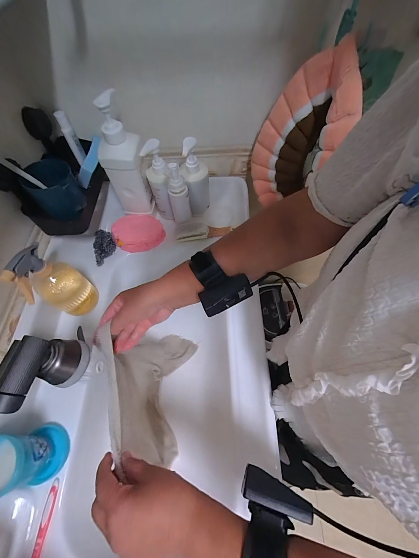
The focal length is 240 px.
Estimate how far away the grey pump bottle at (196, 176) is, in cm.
55.6
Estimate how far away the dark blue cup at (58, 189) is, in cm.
45.7
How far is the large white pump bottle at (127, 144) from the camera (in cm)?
51.5
